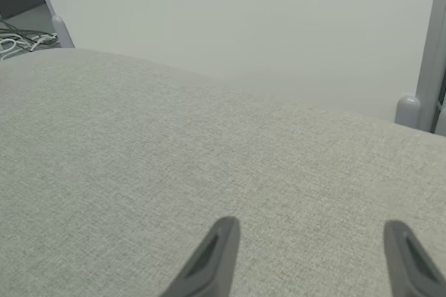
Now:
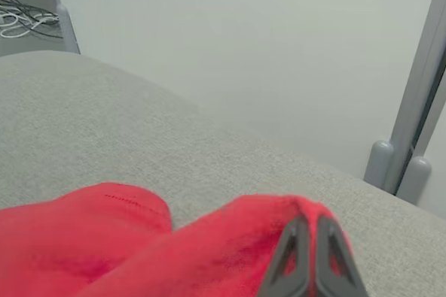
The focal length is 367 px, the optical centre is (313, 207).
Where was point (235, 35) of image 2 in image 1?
[236, 13]
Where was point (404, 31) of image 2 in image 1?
out of view
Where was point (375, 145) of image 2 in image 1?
[401, 101]
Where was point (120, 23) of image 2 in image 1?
[118, 24]
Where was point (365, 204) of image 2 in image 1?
[415, 142]
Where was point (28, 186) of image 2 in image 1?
[48, 165]
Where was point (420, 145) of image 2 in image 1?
out of view
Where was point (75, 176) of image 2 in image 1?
[97, 150]
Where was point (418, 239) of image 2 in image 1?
out of view
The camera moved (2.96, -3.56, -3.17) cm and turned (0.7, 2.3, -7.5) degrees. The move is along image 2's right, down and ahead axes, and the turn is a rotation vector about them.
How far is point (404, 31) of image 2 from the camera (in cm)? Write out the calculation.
In image 1: out of view, so can't triangulate
Depth ≈ 51.2 cm
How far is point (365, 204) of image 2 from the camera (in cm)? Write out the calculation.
In image 1: (415, 142)
Lens distortion: small
Without the rotation = (415, 142) rotated by (-0.7, -2.3, 7.5) degrees = (406, 160)
Shift in y = 160 − 204 = -44 px
Pixels from centre = 160 − 207 = -47 px
Depth = (focal length × move down − pixels from centre × move ahead) / shift = (367 × (-3.56) − (-47) × (-3.17)) / (-44) = (-1306.52 − 148.99) / (-44) = -1455.51 / (-44) = 33.1 cm
